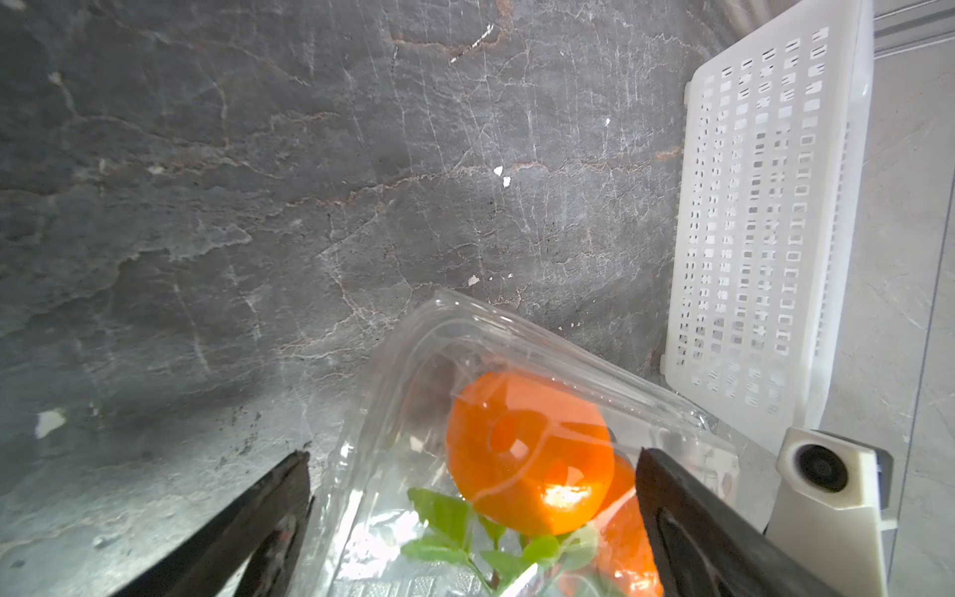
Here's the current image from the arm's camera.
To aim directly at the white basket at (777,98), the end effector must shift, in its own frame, up.
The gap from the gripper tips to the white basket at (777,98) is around 31 centimetres.
